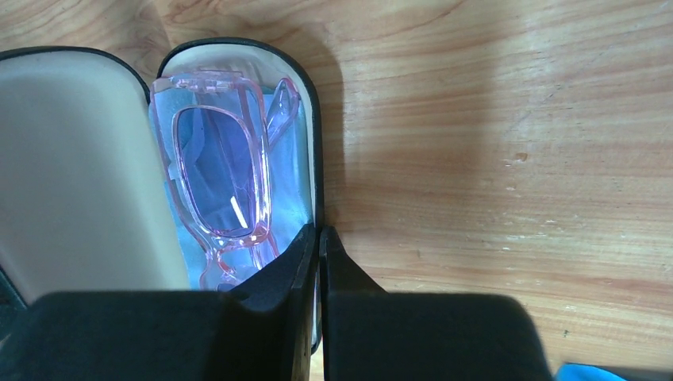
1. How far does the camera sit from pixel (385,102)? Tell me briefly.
The depth is 4.6 inches.
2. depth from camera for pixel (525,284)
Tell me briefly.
Approximately 5.4 inches.
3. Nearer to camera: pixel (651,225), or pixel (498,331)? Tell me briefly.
Pixel (498,331) is closest.
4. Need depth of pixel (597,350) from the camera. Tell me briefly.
Around 5.6 inches.
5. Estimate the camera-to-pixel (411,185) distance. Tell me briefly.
Somewhere near 5.1 inches.
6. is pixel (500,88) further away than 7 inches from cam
No.
